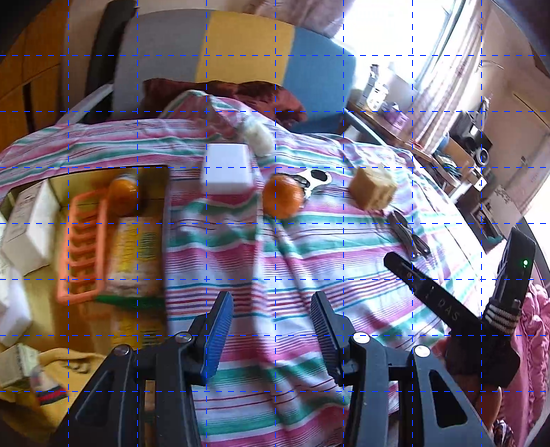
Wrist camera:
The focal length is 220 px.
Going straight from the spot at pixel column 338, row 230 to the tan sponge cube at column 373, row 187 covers 11.2 centimetres.
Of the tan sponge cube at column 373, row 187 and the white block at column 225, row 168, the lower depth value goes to the white block.
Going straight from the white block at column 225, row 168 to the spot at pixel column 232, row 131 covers 12.7 centimetres.
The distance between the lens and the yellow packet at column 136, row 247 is 15.7 centimetres.
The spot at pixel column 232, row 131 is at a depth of 34.6 centimetres.
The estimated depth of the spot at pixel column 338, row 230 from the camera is 29.4 centimetres.
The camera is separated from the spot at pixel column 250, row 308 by 16.6 centimetres.
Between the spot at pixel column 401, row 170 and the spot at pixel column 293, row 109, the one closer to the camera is the spot at pixel column 401, row 170.
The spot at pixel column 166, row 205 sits 16.9 centimetres from the camera.
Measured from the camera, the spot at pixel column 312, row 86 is 85.9 centimetres away.
